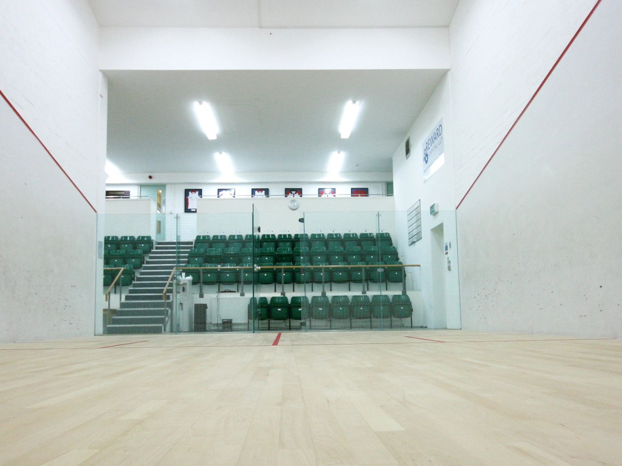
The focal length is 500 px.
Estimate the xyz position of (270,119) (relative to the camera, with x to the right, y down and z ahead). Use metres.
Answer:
(-0.67, -1.79, 8.04)

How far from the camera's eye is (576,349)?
2.43 metres

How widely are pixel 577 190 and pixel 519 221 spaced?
3.27 feet

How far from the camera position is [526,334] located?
425 cm

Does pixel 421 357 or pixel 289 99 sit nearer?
pixel 421 357

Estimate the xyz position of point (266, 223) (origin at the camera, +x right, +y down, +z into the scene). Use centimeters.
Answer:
(-54, -10, 593)

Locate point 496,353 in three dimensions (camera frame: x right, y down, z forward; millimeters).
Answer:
(867, 572, 2340)

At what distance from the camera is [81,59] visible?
5.62m

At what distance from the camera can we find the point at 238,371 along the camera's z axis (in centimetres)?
171

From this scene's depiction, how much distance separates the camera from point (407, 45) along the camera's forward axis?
651cm

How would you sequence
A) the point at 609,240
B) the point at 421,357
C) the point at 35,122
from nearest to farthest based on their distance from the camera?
the point at 421,357 < the point at 609,240 < the point at 35,122

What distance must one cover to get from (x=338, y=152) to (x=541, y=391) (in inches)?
353

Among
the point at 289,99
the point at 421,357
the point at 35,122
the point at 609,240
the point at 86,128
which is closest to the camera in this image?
the point at 421,357

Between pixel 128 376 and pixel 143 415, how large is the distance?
73 centimetres

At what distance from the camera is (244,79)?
6.58 metres

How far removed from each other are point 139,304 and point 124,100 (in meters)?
3.00

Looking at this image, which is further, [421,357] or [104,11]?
[104,11]

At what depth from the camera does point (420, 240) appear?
22.3ft

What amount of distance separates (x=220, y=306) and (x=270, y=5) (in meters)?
3.64

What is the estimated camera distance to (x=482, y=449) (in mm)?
657

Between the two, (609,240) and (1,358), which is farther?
(609,240)

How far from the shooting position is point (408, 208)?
27.1 ft

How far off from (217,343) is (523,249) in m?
2.76
